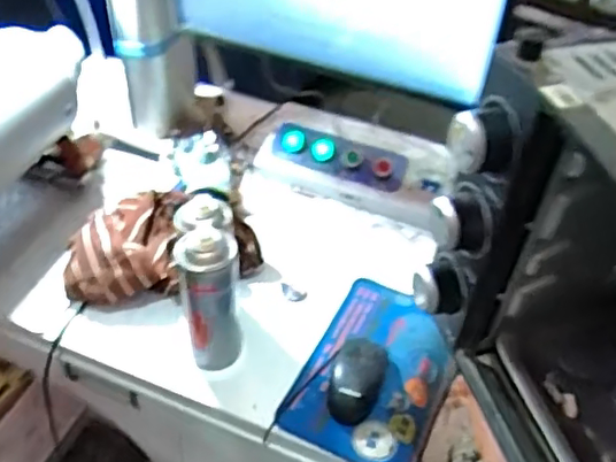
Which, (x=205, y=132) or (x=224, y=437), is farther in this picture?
(x=205, y=132)

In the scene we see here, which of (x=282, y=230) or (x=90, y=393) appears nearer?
(x=90, y=393)

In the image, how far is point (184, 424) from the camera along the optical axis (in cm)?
87.7

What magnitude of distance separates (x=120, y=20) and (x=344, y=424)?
0.89 m

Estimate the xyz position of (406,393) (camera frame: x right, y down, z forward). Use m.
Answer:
(0.121, 0.200, 0.850)

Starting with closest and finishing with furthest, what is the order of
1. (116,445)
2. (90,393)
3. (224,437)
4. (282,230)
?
(224,437), (90,393), (282,230), (116,445)

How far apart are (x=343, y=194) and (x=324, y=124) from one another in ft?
0.42

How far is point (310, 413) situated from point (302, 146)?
0.49 m

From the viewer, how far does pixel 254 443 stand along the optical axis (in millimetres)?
829

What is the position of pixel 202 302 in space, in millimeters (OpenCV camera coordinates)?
(-121, 82, 787)

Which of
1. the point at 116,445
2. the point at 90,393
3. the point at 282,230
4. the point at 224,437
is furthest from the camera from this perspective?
the point at 116,445

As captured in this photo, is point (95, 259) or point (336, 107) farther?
point (336, 107)

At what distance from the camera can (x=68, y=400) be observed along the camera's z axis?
60.81 inches

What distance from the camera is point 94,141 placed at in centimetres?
117.5

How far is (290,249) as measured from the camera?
111.9 cm

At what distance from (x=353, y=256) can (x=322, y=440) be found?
36.1cm

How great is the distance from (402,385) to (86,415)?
976 millimetres

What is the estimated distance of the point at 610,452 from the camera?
537 millimetres

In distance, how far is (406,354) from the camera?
919mm

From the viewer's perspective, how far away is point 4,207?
107.4cm

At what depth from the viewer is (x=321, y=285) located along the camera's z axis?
1092 mm

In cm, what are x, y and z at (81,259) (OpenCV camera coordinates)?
(-31.2, 3.9, 94.2)

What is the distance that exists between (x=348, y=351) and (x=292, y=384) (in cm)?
8.3
